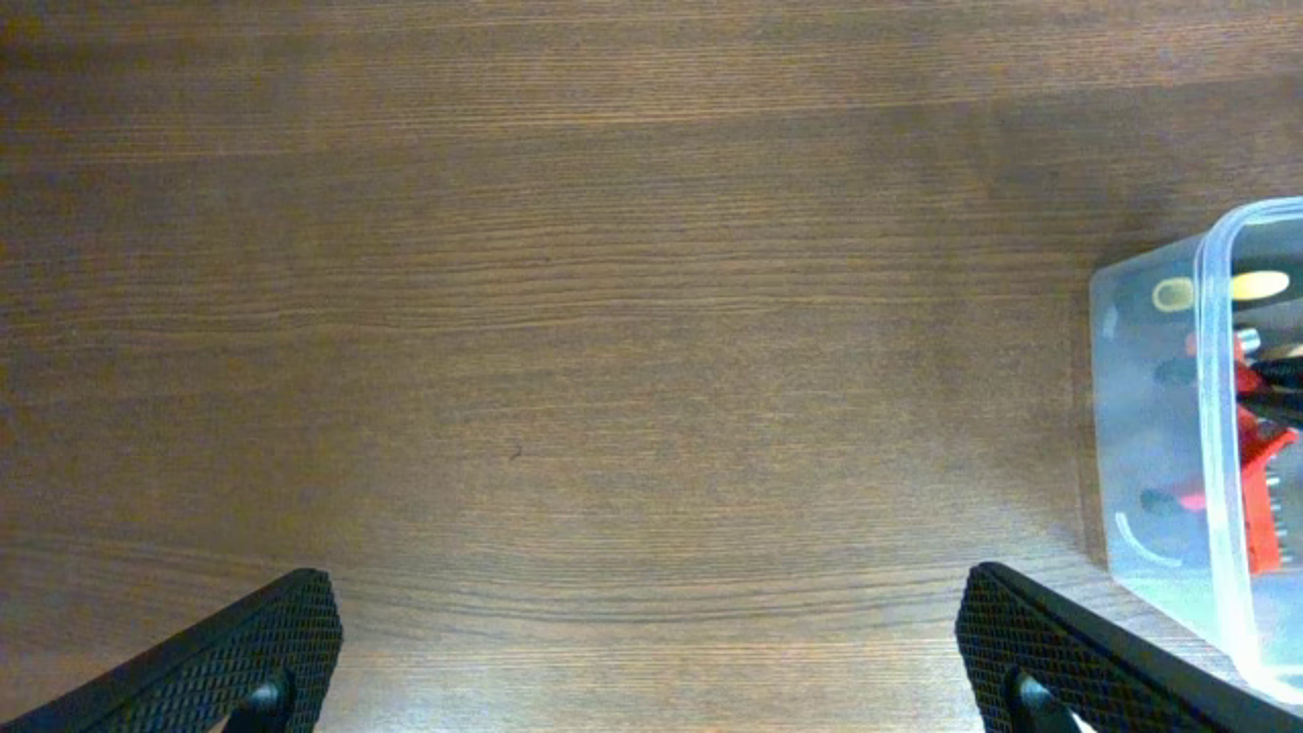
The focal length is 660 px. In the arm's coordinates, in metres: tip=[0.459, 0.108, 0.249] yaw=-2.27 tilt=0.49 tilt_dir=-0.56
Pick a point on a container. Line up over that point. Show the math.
Container: at (1169, 318)
Going straight down, the gripper lands at: (687, 444)
Gap right in the image ≈ 0.206 m
Gap up in the image ≈ 0.061 m
Image right, in the arm's axes = (cos(yaw), sin(yaw)) = (cos(-2.27), sin(-2.27)) = (-0.644, -0.765)
Image up, in the arm's axes = (-sin(yaw), cos(yaw)) = (0.765, -0.644)
Move = gap right × image right + gap up × image up = 0.206 × (-0.644, -0.765) + 0.061 × (0.765, -0.644) = (-0.086, -0.197) m
Target = tip + move = (0.459, 0.108) + (-0.086, -0.197) = (0.373, -0.089) m
Distance to move = √((-0.086)² + (-0.197)²) = 0.215 m
Lined up to begin with (within 0.02 m)? 0.215 ≥ 0.02, so no
